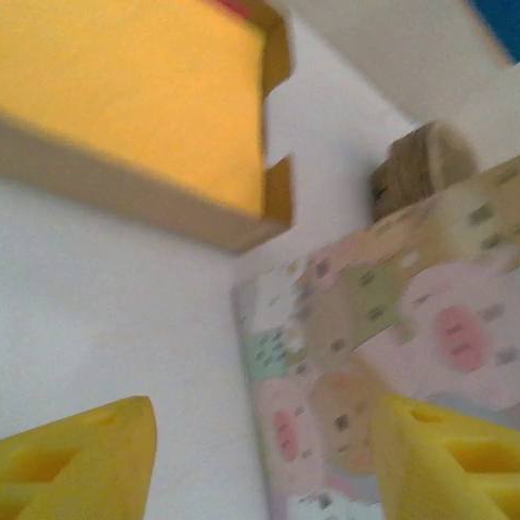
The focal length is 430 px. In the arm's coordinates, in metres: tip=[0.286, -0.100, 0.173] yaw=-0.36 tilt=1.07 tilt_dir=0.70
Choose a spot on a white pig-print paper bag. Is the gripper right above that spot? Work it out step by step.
White pig-print paper bag: pixel (417, 314)
Going straight down, the gripper lands at: (44, 435)
Gap right in the picture ≈ 0.111 m
Gap up in the picture ≈ 0.048 m
Picture right, in the arm's axes = (cos(yaw), sin(yaw)) = (cos(-0.36), sin(-0.36)) = (0.936, -0.352)
Picture up, in the arm's axes = (-sin(yaw), cos(yaw)) = (0.352, 0.936)
Move = gap right * picture right + gap up * picture up = 0.111 * (0.936, -0.352) + 0.048 * (0.352, 0.936) = (0.121, 0.006) m
New position = tip + move = (0.286, -0.100) + (0.121, 0.006) = (0.407, -0.094) m
Distance to move = sqrt(0.121^2 + 0.006^2) = 0.121 m
Lined up (within 0.02 m)? 0.121 >= 0.02, so no
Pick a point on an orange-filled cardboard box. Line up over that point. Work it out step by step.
Orange-filled cardboard box: pixel (115, 98)
Going straight down, the gripper lands at: (44, 435)
Gap right in the picture ≈ -0.001 m
Gap up in the picture ≈ 0.194 m
Picture right, in the arm's axes = (cos(yaw), sin(yaw)) = (cos(-0.36), sin(-0.36)) = (0.936, -0.352)
Picture up, in the arm's axes = (-sin(yaw), cos(yaw)) = (0.352, 0.936)
Move = gap right * picture right + gap up * picture up = -0.001 * (0.936, -0.352) + 0.194 * (0.352, 0.936) = (0.067, 0.182) m
New position = tip + move = (0.286, -0.100) + (0.067, 0.182) = (0.353, 0.082) m
Distance to move = sqrt(0.067^2 + 0.182^2) = 0.194 m
Lined up to begin with (within 0.02 m)? 0.194 >= 0.02, so no
